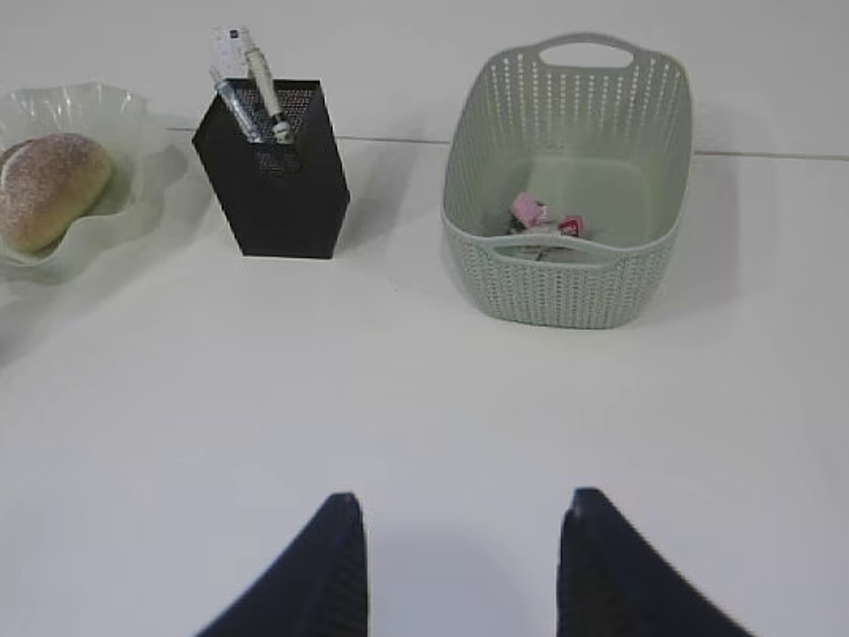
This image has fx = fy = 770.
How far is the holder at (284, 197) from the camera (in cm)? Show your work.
Actual size ≈ 9.5 cm
Edges: (216, 192), (340, 158)
Apparent size = √((340 − 216)² + (192 − 158)²) = 129 px
Depth = focal length × actual size / apparent size = 770 × 9.5 / 129 = 56.7 cm
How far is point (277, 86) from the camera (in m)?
0.559
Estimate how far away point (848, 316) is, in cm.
52.0
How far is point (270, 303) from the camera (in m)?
0.574
